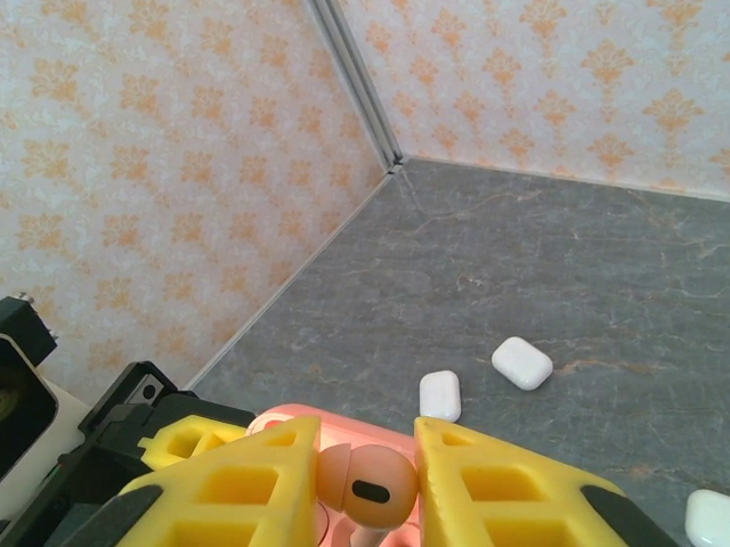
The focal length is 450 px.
The range from the camera to the pink case seen at (348, 423) is 12.6 cm.
The camera sees the spot at pixel (289, 88) at a depth of 74.4 cm.
The pink case seen at (348, 423) and the spot at pixel (300, 517) sit about 6.6 cm from each other.
Relative to the camera, the spot at pixel (586, 88) sits at a depth of 56.0 cm.
